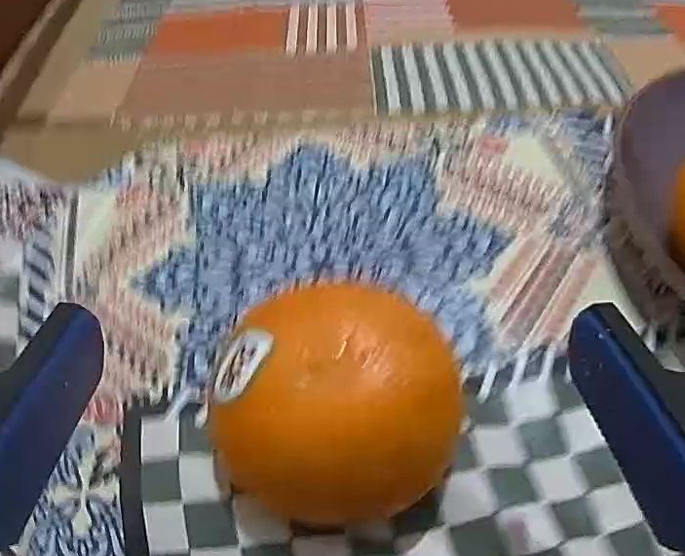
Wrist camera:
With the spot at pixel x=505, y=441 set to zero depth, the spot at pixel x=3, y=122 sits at 423 mm.
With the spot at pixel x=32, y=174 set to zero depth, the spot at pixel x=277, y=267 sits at -316 mm.
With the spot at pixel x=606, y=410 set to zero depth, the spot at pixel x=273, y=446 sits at 34 mm.
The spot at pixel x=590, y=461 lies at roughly 167 mm from the camera.
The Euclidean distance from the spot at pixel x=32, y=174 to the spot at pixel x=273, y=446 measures 522 mm.
